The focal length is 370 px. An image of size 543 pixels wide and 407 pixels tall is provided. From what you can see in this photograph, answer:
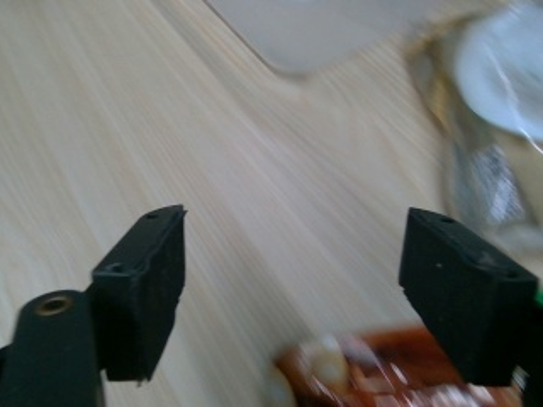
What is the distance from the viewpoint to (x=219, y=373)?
13.9 centimetres

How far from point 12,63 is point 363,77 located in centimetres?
21.1

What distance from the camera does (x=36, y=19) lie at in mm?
235

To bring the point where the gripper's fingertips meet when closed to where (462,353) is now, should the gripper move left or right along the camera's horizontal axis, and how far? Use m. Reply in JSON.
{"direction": "right", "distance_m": 0.034}

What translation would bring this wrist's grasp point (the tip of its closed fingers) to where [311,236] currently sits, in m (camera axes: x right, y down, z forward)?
(0.014, 0.009, 0.057)

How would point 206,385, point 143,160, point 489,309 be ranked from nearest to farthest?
1. point 489,309
2. point 206,385
3. point 143,160

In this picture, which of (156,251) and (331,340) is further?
(331,340)

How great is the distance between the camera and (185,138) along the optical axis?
19.3cm

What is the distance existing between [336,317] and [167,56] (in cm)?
17.9

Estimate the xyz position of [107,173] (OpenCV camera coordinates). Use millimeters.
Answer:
(-81, -15, 180)

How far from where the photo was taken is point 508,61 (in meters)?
0.194

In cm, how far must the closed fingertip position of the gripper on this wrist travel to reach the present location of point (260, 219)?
6.0

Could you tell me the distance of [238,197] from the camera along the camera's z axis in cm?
17.7

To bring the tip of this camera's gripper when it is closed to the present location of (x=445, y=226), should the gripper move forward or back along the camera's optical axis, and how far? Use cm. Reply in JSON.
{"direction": "back", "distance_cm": 2.6}

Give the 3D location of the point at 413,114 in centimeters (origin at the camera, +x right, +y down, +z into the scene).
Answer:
(7.9, -5.0, 20.9)

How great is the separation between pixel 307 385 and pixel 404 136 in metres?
0.135

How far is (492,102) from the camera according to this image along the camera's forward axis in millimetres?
184

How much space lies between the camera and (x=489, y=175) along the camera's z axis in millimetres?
174

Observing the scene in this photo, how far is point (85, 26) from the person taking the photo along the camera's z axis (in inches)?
9.21

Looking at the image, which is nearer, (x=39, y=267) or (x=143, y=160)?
(x=39, y=267)

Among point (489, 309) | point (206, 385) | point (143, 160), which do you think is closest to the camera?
point (489, 309)

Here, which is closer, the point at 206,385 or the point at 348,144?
the point at 206,385

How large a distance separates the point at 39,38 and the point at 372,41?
21.2 cm

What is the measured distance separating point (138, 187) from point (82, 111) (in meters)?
0.062

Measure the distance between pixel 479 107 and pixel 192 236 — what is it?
154mm

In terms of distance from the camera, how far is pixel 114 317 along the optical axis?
6.6 centimetres

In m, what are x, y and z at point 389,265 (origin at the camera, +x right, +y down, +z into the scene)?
(0.052, 0.027, 0.164)
